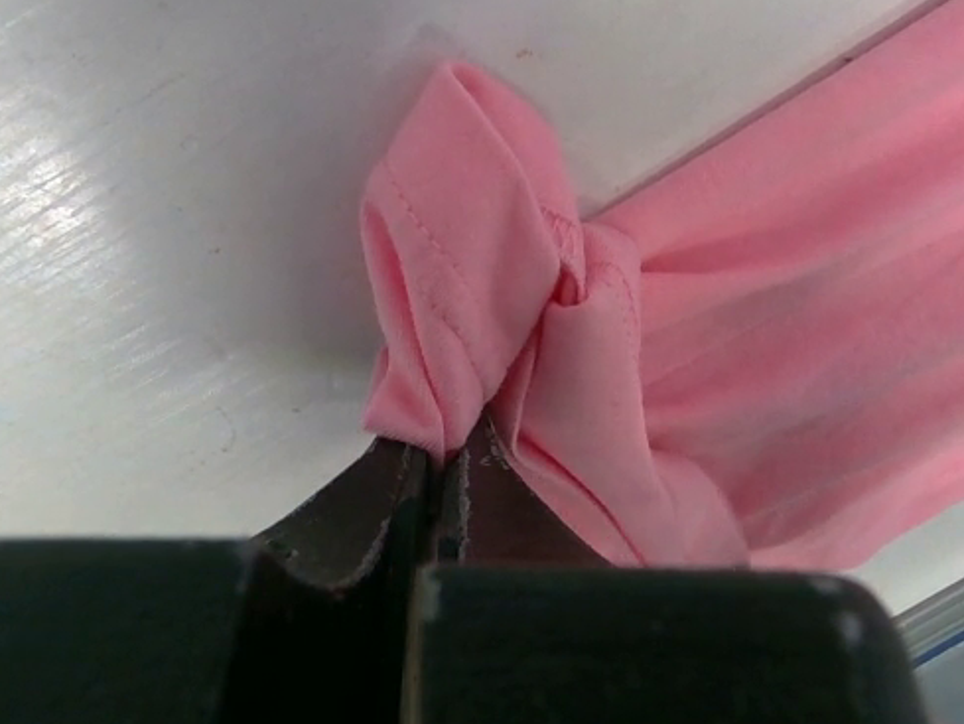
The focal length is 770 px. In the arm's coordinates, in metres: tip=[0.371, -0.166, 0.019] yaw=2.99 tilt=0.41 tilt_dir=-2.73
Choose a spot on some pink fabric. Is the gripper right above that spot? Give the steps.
Pink fabric: pixel (844, 320)
Spot straight below the gripper: (436, 384)
Offset right in the image ≈ 0.095 m
Offset up in the image ≈ -0.003 m
Image right, in the arm's axes = (cos(yaw), sin(yaw)) = (cos(2.99), sin(2.99)) = (-0.989, 0.151)
Image up, in the arm's axes = (-sin(yaw), cos(yaw)) = (-0.151, -0.989)
Move = offset right × image right + offset up × image up = 0.095 × (-0.989, 0.151) + (-0.003) × (-0.151, -0.989) = (-0.094, 0.017) m
Goal = tip + move = (0.371, -0.166) + (-0.094, 0.017) = (0.277, -0.149) m
Distance to move = √((-0.094)² + 0.017²) = 0.096 m
Lined up (within 0.02 m)? 0.096 ≥ 0.02, so no
